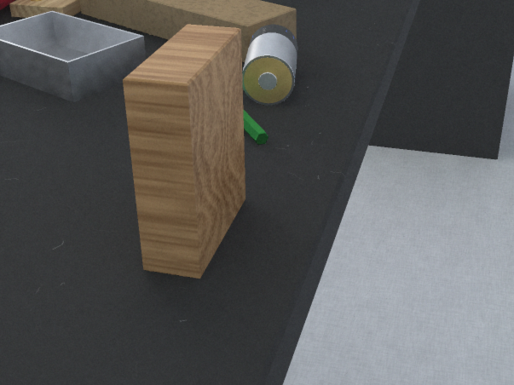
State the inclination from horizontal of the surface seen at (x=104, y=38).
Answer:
90 deg.
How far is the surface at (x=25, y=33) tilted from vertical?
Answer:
0 deg.
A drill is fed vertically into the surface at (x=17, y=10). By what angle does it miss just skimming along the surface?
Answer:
0 deg.
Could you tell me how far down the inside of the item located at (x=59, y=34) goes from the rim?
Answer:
1 inch.
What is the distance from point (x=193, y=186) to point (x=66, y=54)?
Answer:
12 inches.
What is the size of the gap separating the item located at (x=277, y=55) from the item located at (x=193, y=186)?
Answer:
4 inches.
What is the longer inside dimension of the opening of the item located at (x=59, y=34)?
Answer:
4 inches.
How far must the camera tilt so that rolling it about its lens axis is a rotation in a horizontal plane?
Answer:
60 deg.
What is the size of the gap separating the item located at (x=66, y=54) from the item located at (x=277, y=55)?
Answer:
3 inches.
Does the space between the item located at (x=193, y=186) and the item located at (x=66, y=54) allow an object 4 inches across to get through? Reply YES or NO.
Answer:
YES.
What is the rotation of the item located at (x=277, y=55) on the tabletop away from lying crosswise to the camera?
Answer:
86 deg.
